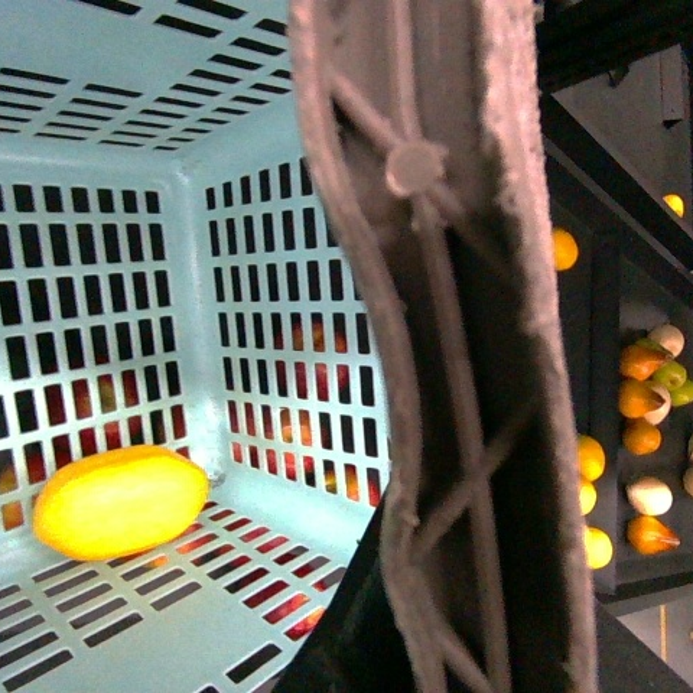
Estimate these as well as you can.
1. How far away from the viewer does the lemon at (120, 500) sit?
27.6 cm
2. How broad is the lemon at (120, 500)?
5.3 cm
